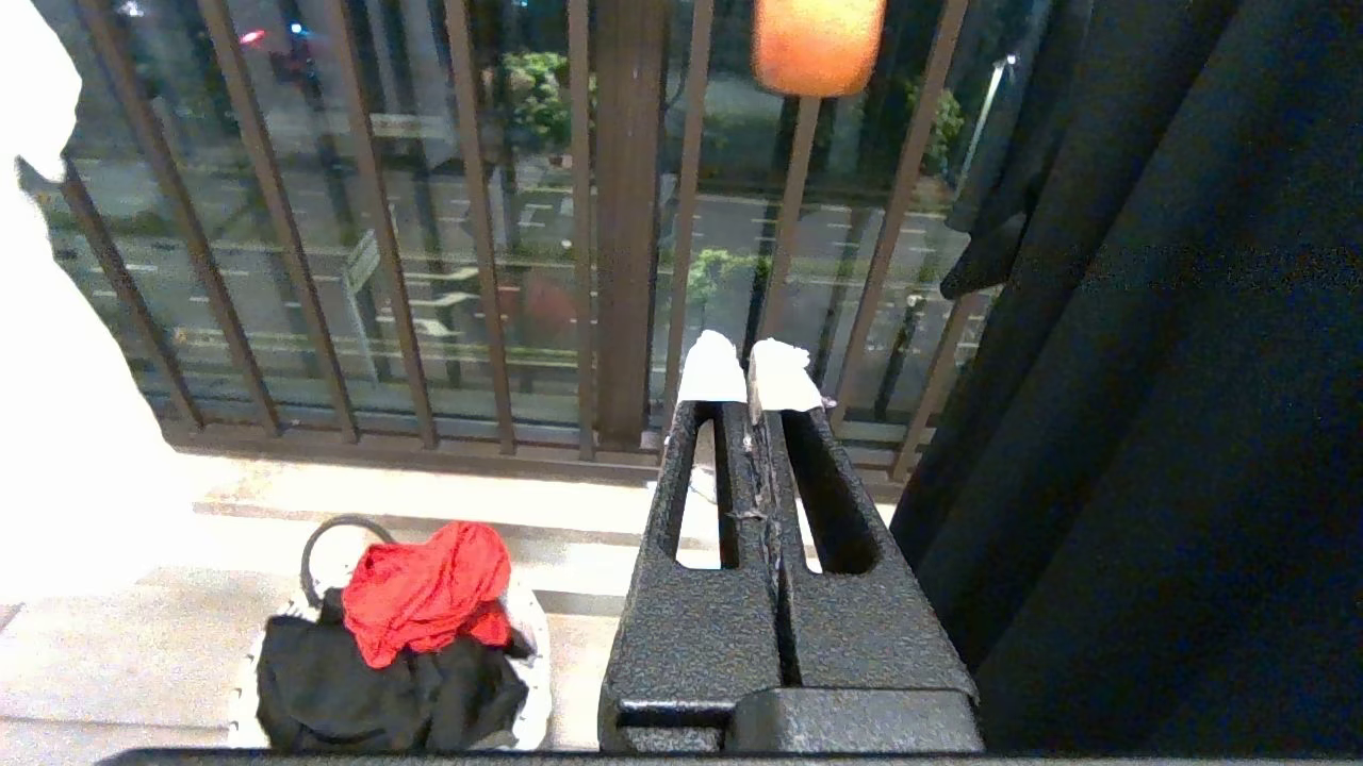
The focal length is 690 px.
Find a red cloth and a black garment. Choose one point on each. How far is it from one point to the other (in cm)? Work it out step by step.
Red cloth: at (423, 592), depth ≈ 87.0 cm
Black garment: at (419, 705), depth ≈ 81.1 cm
Difference across the image ≈ 12.0 cm
Depth difference = 87.0 − 81.1 = 5.9 cm
Straight-line distance = √(difference across the image² + depth difference²) = √(12.0² + 5.9²) = 13.4 cm
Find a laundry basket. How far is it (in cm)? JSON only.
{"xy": [523, 608], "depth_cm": 92.6}
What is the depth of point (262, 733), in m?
0.81
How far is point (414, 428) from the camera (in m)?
1.17
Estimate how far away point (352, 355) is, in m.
1.09
